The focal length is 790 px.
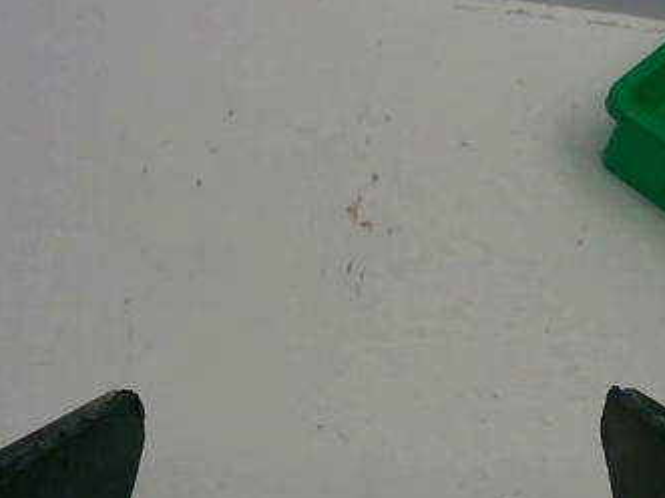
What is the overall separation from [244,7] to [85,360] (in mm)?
296

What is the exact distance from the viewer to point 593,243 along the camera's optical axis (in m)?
0.478

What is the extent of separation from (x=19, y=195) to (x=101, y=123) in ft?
0.231

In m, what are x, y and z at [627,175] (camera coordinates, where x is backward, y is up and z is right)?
(-0.505, 0.049, 0.197)

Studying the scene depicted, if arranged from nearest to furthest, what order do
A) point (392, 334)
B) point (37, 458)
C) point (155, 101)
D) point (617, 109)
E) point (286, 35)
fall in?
1. point (37, 458)
2. point (392, 334)
3. point (617, 109)
4. point (155, 101)
5. point (286, 35)

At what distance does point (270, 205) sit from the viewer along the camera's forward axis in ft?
1.567

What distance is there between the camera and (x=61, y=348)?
1.358ft

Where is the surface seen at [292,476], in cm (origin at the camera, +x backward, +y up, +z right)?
(-37.9, -11.0, -1.9)

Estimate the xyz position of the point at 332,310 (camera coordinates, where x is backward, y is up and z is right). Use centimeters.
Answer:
(-43.7, -3.4, 0.1)

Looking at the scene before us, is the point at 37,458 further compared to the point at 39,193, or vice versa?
the point at 39,193

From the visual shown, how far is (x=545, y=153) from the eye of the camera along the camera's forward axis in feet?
1.712

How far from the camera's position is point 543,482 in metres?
0.384

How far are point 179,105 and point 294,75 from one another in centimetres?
8.0

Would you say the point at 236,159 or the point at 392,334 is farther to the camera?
the point at 236,159

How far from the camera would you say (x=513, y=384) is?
41.6 cm

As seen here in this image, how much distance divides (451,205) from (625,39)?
24.3 cm

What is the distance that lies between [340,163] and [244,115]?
0.237ft

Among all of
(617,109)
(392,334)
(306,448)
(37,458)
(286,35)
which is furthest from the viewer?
(286,35)

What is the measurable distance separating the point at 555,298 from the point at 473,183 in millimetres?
95

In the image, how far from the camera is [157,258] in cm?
45.0

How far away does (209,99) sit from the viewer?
0.527 m

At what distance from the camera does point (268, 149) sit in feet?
1.657

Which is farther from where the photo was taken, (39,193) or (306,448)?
(39,193)
